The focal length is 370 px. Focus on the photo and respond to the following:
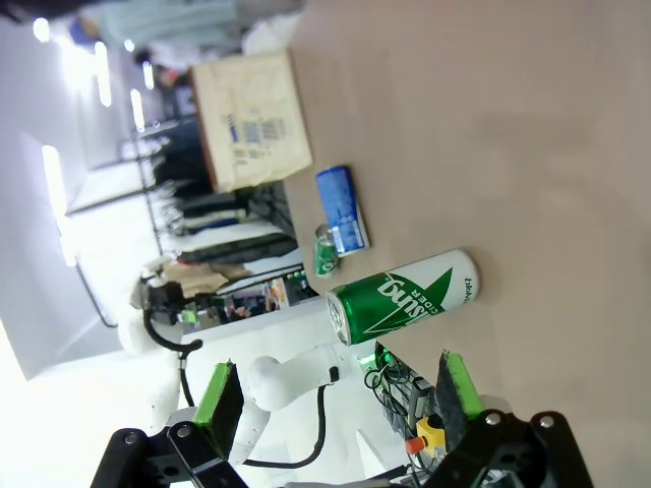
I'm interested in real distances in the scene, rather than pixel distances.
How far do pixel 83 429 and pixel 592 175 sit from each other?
234.2 cm

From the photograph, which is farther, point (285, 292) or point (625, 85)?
point (285, 292)

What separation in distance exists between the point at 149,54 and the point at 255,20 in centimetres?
245.1

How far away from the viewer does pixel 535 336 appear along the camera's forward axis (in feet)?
0.856

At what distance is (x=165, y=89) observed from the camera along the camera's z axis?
11.378 ft

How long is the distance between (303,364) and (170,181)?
4.089 feet

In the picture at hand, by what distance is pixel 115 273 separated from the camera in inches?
82.80

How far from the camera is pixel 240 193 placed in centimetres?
182.8

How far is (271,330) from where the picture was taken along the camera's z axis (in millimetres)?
1823

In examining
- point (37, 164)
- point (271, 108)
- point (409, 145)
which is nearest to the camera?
point (409, 145)

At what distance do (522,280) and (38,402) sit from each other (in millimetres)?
2364

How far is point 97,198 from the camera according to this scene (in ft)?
6.822

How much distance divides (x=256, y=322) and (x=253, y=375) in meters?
1.020

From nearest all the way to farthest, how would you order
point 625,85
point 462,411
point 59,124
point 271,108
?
point 462,411, point 625,85, point 271,108, point 59,124

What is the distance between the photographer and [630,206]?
0.157 m

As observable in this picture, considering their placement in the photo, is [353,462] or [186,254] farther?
[353,462]

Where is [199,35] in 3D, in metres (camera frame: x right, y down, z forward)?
(-0.584, -1.008, 1.464)

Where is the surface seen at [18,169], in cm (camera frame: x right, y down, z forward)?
(-232.2, -62.3, 209.0)

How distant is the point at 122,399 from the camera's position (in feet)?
5.471

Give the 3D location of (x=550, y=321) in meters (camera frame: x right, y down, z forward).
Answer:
(0.170, 0.053, 0.242)

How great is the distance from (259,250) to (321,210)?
3.417ft

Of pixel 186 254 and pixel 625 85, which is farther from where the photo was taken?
pixel 186 254

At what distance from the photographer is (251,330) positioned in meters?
1.813
